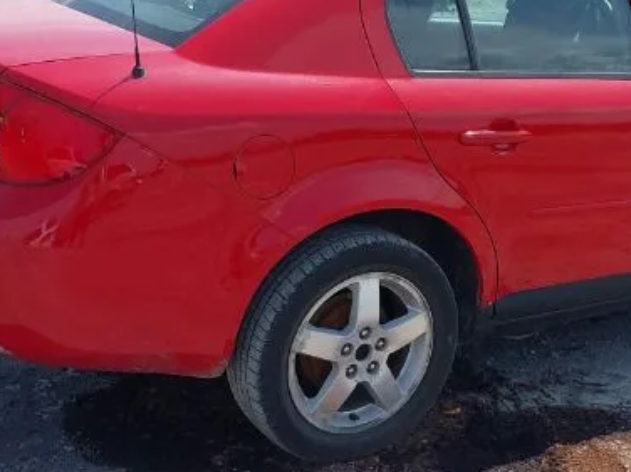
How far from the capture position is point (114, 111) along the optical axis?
10.3ft

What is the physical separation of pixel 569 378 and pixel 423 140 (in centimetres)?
134

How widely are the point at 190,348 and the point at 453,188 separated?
941 millimetres

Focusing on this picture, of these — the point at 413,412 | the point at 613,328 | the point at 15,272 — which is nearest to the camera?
the point at 15,272

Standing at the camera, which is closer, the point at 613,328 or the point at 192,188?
the point at 192,188

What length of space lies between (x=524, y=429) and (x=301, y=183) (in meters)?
1.26

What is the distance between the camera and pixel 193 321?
3.33m

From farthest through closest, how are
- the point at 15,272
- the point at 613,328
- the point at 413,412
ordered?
the point at 613,328 > the point at 413,412 > the point at 15,272

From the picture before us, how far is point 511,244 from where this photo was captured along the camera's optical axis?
3.80 m

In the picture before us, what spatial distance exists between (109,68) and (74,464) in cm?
122

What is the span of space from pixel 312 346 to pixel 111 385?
97 centimetres

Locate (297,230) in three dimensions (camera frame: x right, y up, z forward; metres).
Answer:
(-0.05, 0.01, 3.36)

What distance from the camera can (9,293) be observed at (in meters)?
3.20

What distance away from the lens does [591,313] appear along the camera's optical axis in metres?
4.13

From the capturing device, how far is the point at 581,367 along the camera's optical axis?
177 inches

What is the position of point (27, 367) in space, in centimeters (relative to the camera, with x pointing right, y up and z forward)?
(-102, -46, 430)

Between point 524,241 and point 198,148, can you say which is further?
point 524,241

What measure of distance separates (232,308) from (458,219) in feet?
2.56

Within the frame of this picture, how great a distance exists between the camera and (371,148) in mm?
3443

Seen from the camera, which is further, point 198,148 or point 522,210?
point 522,210

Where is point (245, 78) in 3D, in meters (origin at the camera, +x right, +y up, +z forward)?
(-0.19, 0.44, 3.33)

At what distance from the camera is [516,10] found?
391 cm

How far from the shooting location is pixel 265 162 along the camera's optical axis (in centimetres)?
330
